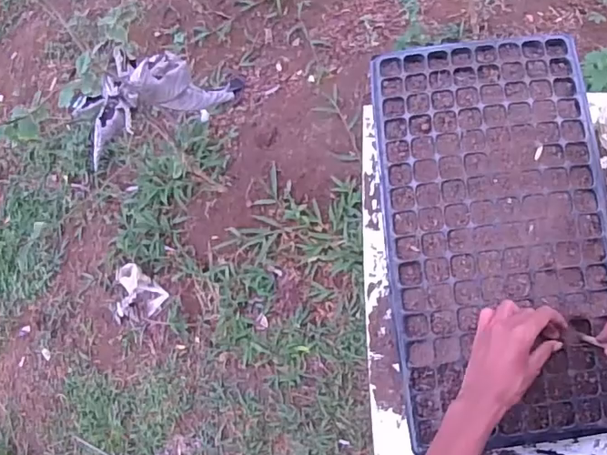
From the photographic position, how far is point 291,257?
5.078 feet

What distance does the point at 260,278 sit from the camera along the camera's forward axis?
5.134 feet

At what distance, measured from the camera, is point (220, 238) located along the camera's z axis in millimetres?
1633

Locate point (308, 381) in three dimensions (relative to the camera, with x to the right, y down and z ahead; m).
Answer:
(0.005, 0.404, 1.452)

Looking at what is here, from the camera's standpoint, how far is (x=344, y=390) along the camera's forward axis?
4.671 feet

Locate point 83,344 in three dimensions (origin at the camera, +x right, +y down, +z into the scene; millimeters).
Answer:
(-795, 354, 1835)

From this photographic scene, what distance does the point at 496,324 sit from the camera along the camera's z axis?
21.87 inches

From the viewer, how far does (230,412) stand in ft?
4.934

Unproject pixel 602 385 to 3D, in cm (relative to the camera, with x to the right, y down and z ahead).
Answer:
(34.0, 17.8, 55.6)

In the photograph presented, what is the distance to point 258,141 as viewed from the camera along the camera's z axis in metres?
1.649

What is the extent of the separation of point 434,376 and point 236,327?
100.7cm

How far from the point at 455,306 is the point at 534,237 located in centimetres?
12.5

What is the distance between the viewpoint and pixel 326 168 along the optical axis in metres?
1.548

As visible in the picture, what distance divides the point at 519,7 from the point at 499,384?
1.307 metres

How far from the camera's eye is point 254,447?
147.0 centimetres
